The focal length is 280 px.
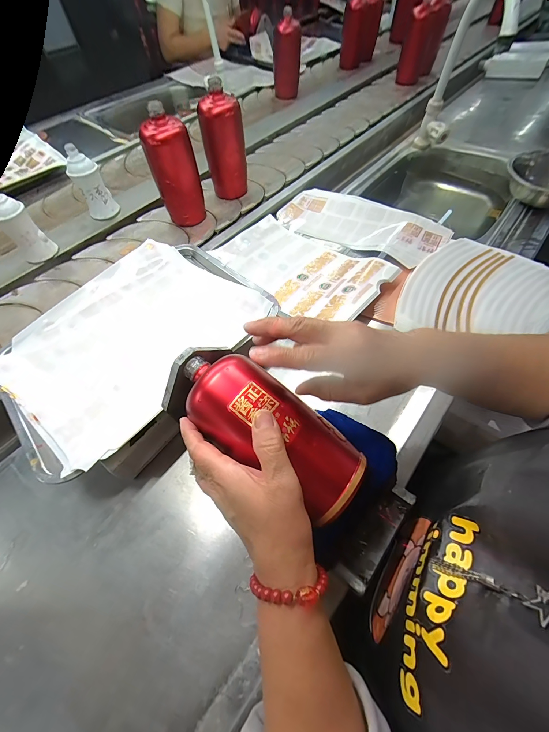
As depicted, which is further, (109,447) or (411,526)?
(411,526)

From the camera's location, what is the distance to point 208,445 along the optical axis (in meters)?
0.24

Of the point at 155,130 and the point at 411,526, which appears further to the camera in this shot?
the point at 155,130

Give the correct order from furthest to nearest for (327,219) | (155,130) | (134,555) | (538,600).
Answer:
(327,219) > (155,130) > (134,555) > (538,600)

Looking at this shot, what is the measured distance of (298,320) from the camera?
23.3 cm

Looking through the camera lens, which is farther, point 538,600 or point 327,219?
point 327,219

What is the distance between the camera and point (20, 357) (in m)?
0.39

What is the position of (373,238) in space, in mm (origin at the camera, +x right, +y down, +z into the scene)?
(189, -242, 540)

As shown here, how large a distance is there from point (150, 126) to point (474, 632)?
71.9cm

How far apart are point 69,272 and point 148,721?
64.0 cm

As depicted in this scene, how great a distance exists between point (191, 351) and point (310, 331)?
0.13 m

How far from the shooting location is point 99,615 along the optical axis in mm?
284

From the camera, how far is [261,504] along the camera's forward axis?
0.648 ft

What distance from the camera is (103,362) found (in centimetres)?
39.4

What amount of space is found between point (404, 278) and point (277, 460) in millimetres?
423

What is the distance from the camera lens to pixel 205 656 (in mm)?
259

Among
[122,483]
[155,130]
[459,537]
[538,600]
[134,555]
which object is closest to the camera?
[538,600]

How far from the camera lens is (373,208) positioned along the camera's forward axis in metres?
0.57

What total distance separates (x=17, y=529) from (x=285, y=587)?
0.34m

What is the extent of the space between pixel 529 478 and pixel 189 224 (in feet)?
2.16

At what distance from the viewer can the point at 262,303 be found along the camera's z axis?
0.41 meters

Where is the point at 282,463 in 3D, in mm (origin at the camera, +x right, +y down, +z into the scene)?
(6, 70, 205)

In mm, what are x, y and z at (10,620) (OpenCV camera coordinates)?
(-269, 260, 289)
